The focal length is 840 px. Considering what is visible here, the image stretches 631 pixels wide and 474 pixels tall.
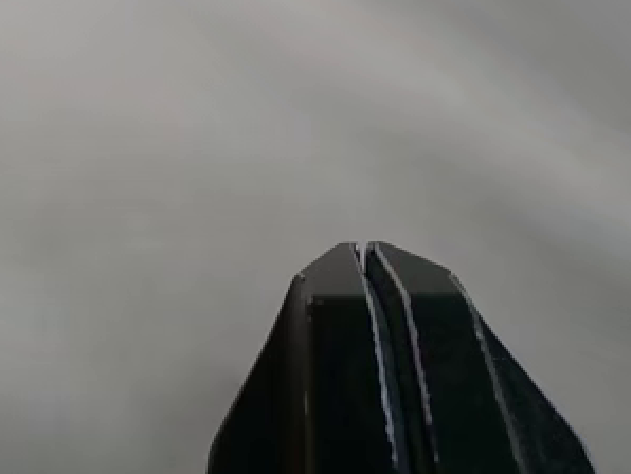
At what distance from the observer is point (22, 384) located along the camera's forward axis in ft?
0.48

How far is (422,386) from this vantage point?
0.219ft

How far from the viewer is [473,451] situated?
2.47 inches

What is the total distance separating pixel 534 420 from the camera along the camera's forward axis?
0.07m

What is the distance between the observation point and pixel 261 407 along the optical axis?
0.231 ft

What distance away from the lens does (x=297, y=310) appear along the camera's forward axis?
3.01 inches
